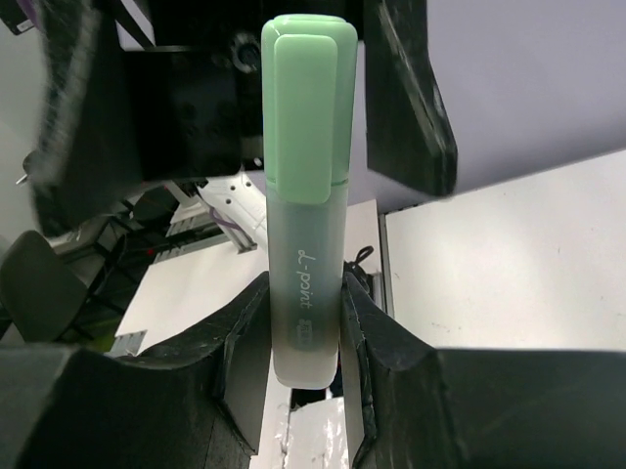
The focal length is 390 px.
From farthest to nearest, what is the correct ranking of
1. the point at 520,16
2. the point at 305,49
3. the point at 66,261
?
the point at 66,261 → the point at 520,16 → the point at 305,49

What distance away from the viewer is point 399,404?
0.144ft

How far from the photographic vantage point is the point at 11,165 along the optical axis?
7.503 ft

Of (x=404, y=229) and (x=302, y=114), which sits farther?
(x=404, y=229)

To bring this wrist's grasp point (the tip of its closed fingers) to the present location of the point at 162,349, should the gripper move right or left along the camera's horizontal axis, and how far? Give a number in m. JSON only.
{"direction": "left", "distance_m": 0.026}

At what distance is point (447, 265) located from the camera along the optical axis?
0.61 meters

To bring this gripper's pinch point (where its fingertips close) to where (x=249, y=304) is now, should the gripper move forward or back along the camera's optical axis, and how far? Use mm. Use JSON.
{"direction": "back", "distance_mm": 42}

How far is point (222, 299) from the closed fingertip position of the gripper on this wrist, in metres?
0.65

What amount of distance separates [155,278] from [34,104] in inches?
76.28

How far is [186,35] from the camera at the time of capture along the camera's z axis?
0.15 meters

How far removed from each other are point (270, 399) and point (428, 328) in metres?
0.26

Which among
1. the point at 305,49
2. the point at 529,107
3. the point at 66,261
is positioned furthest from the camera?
the point at 66,261

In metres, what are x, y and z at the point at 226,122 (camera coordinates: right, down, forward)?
(-0.038, -0.044, 0.153)

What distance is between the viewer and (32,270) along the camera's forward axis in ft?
5.26

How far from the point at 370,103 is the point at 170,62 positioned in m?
0.08

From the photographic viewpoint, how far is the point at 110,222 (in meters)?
2.51

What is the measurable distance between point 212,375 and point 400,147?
3.24 inches

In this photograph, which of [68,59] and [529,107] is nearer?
[68,59]

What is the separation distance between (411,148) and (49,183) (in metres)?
0.09

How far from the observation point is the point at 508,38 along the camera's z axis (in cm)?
56.3

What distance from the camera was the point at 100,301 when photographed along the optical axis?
84.91 inches

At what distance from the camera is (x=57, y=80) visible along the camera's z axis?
9.2 cm

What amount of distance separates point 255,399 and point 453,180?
7.5 cm

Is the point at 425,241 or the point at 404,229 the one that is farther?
the point at 404,229

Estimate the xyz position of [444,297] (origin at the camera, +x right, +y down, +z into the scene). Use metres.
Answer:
(0.182, 0.097, 0.567)

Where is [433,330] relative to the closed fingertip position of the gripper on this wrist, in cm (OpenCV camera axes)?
(16.3, 12.0, 38.8)

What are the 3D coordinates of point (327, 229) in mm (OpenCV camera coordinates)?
(2, -1, 112)
